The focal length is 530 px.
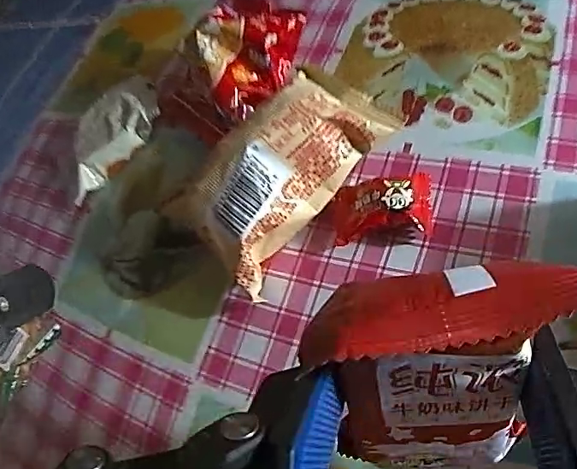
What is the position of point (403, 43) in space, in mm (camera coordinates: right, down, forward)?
(59, -102, 262)

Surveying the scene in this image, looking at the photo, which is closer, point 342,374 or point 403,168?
point 342,374

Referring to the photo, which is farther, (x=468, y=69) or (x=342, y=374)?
(x=468, y=69)

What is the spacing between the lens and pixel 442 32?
255 millimetres

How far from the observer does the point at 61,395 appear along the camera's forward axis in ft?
0.839

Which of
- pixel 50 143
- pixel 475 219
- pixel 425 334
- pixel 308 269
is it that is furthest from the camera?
pixel 50 143

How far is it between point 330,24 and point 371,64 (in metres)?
0.048

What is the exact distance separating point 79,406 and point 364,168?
189 mm

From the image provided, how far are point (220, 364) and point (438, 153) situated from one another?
0.133 metres

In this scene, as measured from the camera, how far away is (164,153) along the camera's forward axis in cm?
30.0

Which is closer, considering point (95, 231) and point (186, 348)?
point (186, 348)

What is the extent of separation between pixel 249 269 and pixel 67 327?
0.131 metres

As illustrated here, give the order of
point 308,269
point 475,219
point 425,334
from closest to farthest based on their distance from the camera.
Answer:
point 425,334, point 475,219, point 308,269

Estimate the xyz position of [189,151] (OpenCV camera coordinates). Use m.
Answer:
(-0.057, -0.045, 0.291)

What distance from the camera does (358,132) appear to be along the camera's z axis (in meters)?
0.214

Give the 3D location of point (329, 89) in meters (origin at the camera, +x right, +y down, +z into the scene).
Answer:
(0.017, -0.064, 0.227)

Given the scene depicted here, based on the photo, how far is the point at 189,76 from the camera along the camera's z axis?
286mm

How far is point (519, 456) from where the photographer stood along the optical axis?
0.157 meters

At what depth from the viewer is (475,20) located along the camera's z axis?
0.817ft

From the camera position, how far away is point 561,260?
180 mm

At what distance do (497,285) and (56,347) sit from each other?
0.254 meters

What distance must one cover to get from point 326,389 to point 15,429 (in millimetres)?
253

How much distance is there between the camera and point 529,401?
89 mm
